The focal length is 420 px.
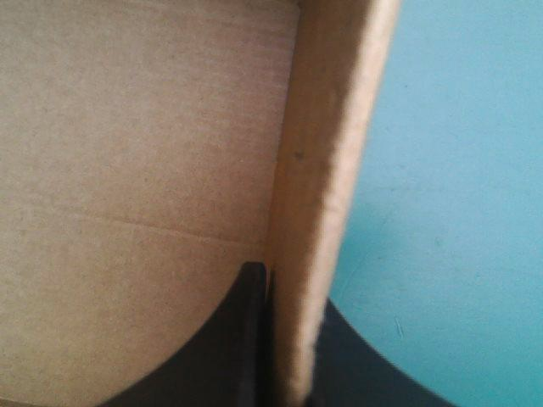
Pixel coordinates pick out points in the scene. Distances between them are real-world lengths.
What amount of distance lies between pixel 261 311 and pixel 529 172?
0.12m

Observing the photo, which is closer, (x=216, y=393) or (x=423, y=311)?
(x=216, y=393)

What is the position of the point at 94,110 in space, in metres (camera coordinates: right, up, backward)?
(-0.061, 0.026, -0.147)

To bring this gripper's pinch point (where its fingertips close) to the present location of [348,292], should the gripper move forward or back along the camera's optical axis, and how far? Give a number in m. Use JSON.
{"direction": "forward", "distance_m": 0.043}

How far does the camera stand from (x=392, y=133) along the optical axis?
0.524 feet

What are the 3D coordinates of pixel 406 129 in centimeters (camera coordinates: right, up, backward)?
(5.2, 2.1, -15.9)

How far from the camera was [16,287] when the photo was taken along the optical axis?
0.507 feet

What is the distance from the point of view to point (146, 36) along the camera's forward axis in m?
0.14

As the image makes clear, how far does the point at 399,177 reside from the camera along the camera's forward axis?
0.529 ft

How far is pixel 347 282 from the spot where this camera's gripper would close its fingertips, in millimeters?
52

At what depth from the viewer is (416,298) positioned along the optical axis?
16.5 cm

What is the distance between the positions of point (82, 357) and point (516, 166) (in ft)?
0.58

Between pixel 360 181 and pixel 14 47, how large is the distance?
0.444 ft

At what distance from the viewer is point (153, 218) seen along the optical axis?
0.15 meters

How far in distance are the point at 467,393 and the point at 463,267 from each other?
5.1 centimetres

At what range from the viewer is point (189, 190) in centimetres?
14.4

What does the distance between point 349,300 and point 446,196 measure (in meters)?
0.06

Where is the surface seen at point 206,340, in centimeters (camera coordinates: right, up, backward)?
(-1.2, -2.9, -7.9)

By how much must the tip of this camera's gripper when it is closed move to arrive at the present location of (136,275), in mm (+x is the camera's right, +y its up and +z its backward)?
(-49, 0, -26)

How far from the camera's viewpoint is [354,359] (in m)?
0.07

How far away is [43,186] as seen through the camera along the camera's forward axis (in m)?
0.15

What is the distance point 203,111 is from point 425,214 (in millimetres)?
92

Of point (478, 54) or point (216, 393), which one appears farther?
point (478, 54)

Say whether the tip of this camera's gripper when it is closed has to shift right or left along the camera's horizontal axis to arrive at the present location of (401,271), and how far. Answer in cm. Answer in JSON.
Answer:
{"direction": "right", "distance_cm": 5.0}

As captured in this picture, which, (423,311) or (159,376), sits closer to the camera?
(159,376)
